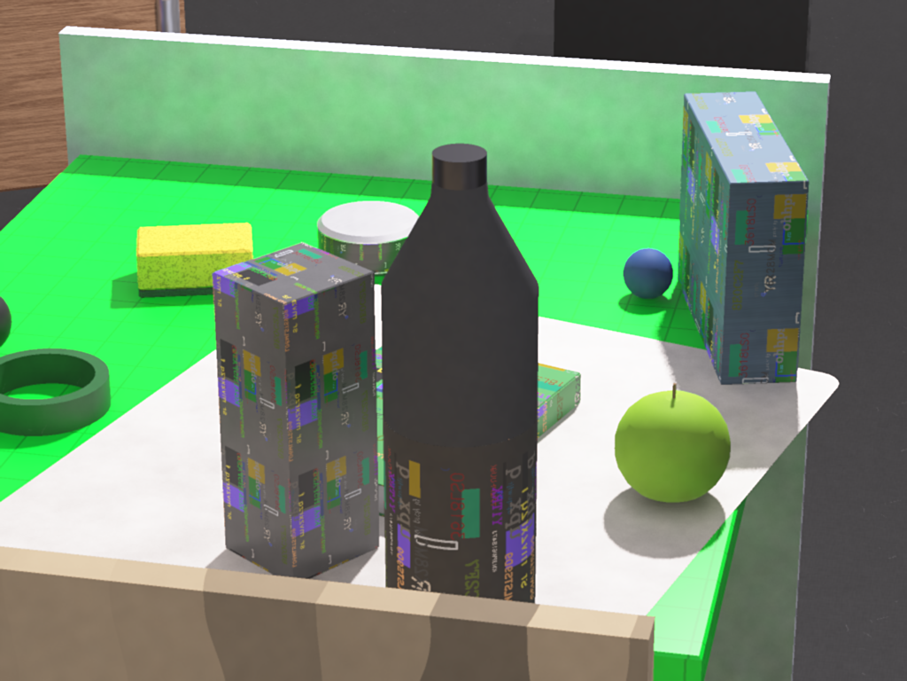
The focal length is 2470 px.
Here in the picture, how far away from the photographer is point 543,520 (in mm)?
1608

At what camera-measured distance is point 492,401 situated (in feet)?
4.439

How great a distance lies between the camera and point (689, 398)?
161.2 centimetres

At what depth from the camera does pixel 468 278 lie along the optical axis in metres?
1.330

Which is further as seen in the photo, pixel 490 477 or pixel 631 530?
pixel 631 530

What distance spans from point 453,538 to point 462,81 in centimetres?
81.8

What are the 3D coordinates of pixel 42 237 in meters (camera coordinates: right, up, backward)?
(-0.343, 0.086, -2.058)

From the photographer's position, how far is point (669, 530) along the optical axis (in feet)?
5.229

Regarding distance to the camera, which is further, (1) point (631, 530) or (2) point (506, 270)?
(1) point (631, 530)

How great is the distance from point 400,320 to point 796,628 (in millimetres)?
1970

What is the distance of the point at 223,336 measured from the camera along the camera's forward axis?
150.6 centimetres

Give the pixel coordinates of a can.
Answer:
[366, 233]

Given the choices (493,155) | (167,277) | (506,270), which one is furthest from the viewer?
(493,155)

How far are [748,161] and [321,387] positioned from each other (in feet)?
1.404

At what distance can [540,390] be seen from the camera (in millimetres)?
1730

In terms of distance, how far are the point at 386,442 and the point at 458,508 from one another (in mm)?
57

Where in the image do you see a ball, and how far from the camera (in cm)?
(647, 273), 191.1 cm

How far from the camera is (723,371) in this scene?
1.787 metres

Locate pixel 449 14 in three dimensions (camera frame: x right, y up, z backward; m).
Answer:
(-0.009, 0.751, -5.700)
